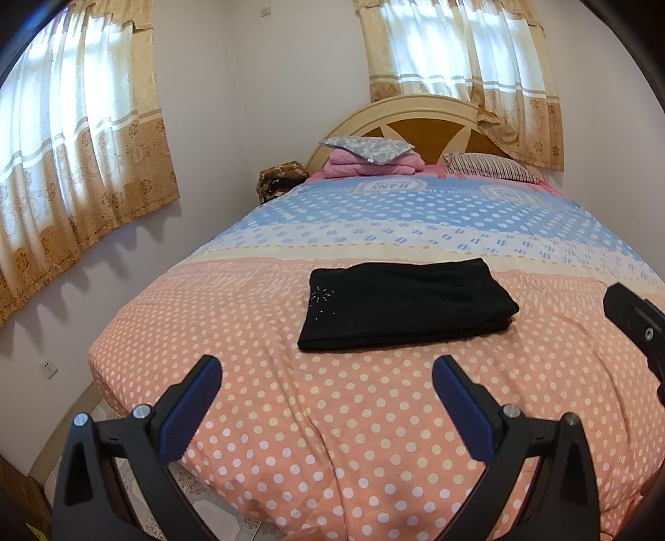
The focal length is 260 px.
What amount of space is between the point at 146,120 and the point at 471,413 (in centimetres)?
164.3

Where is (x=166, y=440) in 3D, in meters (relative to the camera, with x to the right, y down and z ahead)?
(-0.048, 0.047, 0.055)

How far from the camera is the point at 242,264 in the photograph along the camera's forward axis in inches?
22.00

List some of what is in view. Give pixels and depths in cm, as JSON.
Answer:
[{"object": "striped pillow", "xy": [490, 165], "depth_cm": 119.4}, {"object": "grey patterned pillow", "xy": [368, 147], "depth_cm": 126.3}, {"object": "wide bed", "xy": [290, 437], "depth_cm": 21.5}]

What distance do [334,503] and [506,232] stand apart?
68.1cm

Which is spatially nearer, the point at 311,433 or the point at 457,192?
the point at 311,433

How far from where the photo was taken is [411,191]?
0.93 meters

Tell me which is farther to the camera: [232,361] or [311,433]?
[232,361]

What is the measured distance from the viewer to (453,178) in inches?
44.02

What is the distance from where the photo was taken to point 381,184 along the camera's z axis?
3.569 feet

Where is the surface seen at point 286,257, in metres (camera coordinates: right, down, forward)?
(-0.085, -0.058, 0.555)

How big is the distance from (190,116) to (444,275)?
69.68 inches

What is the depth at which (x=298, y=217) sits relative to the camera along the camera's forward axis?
0.79 meters

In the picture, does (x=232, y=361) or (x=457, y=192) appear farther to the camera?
(x=457, y=192)

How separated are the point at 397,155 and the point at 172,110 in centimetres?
140.6

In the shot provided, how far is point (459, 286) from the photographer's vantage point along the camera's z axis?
333 mm

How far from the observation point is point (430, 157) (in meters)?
1.53

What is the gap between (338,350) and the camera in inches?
11.92
